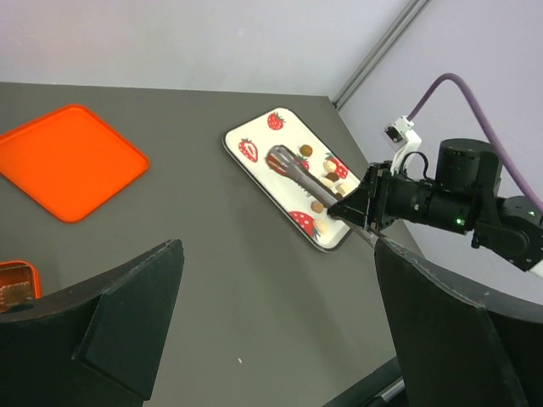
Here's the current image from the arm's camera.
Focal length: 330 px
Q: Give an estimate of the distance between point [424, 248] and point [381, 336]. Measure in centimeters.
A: About 34.1 cm
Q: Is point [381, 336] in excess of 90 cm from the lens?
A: No
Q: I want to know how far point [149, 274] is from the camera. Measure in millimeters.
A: About 112 mm
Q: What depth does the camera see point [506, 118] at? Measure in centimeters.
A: About 69.9 cm
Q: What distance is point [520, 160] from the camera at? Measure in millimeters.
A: About 690 mm
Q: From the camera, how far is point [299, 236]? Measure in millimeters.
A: About 693 mm
